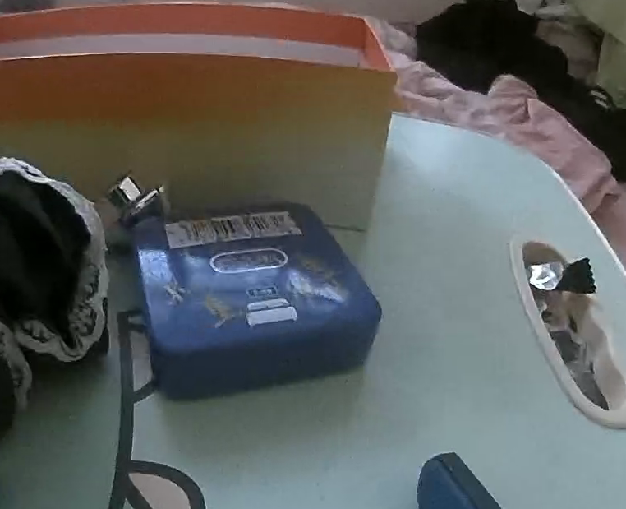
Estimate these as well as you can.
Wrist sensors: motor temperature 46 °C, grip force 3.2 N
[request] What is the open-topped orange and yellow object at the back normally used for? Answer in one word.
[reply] Storage
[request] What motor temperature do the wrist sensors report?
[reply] 46 °C
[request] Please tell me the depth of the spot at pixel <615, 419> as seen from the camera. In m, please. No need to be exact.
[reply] 0.14
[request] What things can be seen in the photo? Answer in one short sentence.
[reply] There is a blue tin, an orange and yellow box, a black item with white lace trim, shiny wrappers and some pink and black fabric.
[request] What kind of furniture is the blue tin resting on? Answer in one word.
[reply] Table
